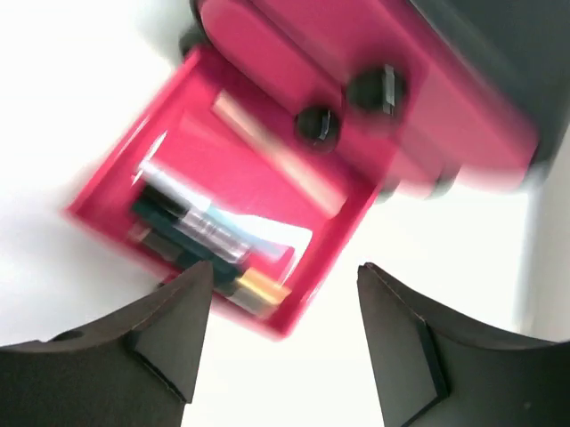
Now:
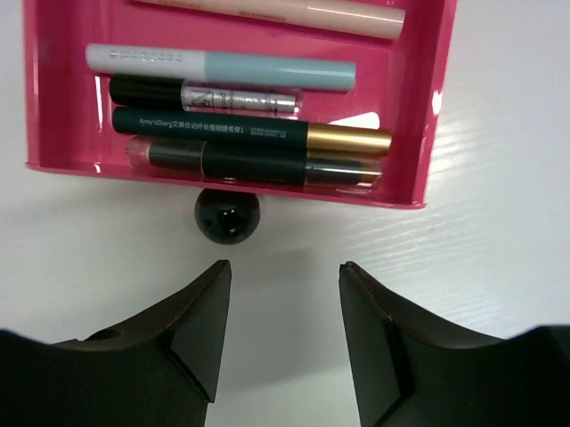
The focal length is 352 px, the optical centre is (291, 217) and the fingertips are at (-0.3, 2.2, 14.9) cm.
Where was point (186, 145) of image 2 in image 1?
[170, 245]
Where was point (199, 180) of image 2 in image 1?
[168, 269]
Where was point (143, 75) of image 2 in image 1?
[166, 196]
